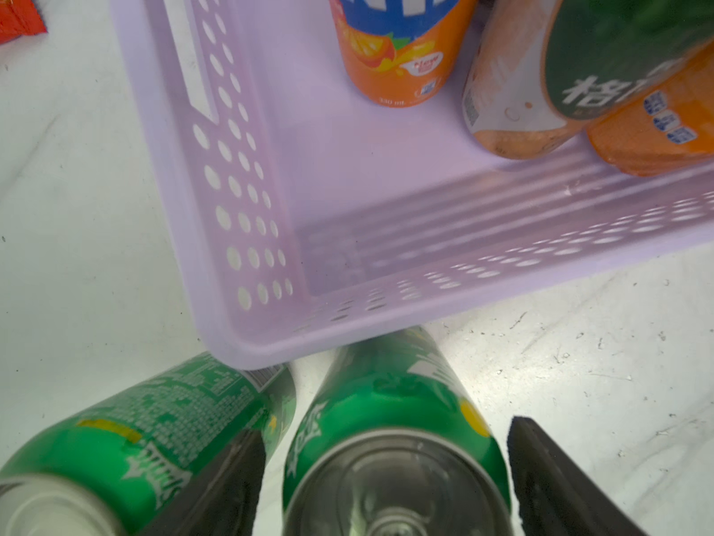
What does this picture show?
A dark gripper is positioned around a green can beside a light purple plastic basket that holds several other drink containers.

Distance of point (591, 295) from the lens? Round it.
about 17 centimetres

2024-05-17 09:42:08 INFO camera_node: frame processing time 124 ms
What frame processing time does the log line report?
The log line reports a frame processing time of 124 ms.

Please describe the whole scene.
A pale purple plastic basket with holes in its sides sits on a whitish, marbled surface, with orange and green drink containers inside it. Two green cans are outside the basket near the bottom of the view, and the dark tips of a gripper are on either side of one of them. A small piece of something red is visible in the top left corner.

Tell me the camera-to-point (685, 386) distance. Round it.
about 17 centimetres

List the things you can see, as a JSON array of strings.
["light purple plastic basket", "green cans", "orange drink containers", "container with a green label", "dark gripper fingers", "small red item", "whitish marbled surface"]

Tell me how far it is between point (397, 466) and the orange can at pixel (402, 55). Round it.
about 13 centimetres

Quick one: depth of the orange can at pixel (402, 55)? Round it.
about 12 centimetres

